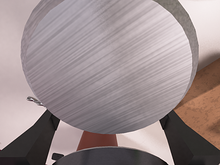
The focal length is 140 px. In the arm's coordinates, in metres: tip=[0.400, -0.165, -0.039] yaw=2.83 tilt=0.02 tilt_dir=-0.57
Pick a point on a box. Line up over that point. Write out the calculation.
Box: at (203, 104)
Spot straight below the gripper: (110, 83)
Error right in the image ≈ 0.113 m
Error up in the image ≈ -0.015 m
Image right, in the arm's axes = (cos(yaw), sin(yaw)) = (cos(2.83), sin(2.83)) = (-0.952, 0.307)
Image up, in the arm's axes = (-sin(yaw), cos(yaw)) = (-0.307, -0.952)
Move = error right × image right + error up × image up = 0.113 × (-0.952, 0.307) + (-0.015) × (-0.307, -0.952) = (-0.103, 0.049) m
Target = tip + move = (0.400, -0.165) + (-0.103, 0.049) = (0.297, -0.116) m
Distance to move = √((-0.103)² + 0.049²) = 0.114 m
Lined up already (within 0.02 m)? 0.114 ≥ 0.02, so no
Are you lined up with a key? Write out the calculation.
Key: at (56, 156)
Spot straight below the gripper: (110, 83)
Error right in the image ≈ -0.115 m
Error up in the image ≈ -0.196 m
Image right, in the arm's axes = (cos(yaw), sin(yaw)) = (cos(2.83), sin(2.83)) = (-0.952, 0.307)
Image up, in the arm's axes = (-sin(yaw), cos(yaw)) = (-0.307, -0.952)
Move = error right × image right + error up × image up = -0.115 × (-0.952, 0.307) + (-0.196) × (-0.307, -0.952) = (0.170, 0.151) m
Target = tip + move = (0.400, -0.165) + (0.170, 0.151) = (0.570, -0.014) m
Distance to move = √(0.170² + 0.151²) = 0.227 m
Lined up (within 0.02 m)? 0.227 ≥ 0.02, so no
